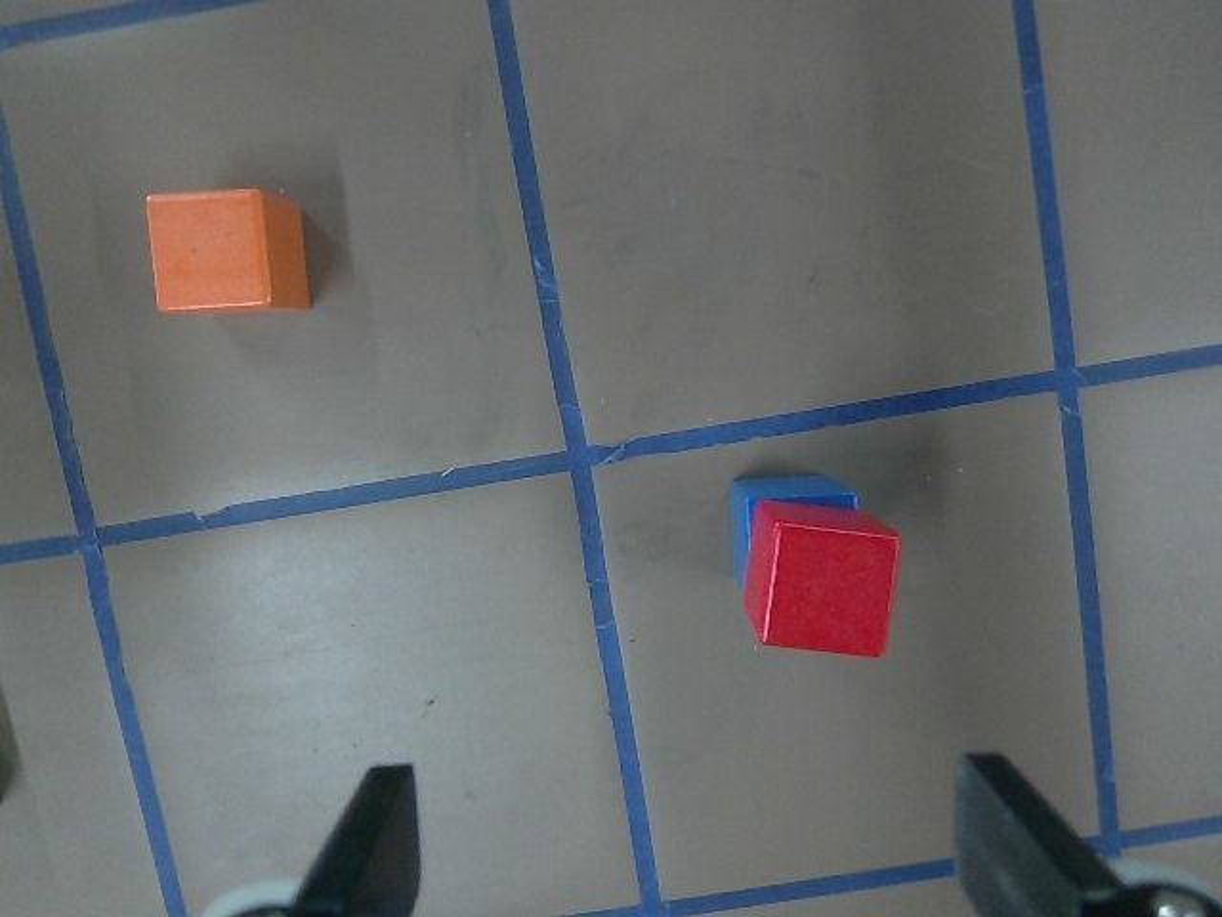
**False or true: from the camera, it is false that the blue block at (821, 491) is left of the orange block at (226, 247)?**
true

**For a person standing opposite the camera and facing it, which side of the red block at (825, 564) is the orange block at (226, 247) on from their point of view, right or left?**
right

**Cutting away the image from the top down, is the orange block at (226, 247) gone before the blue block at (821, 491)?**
yes

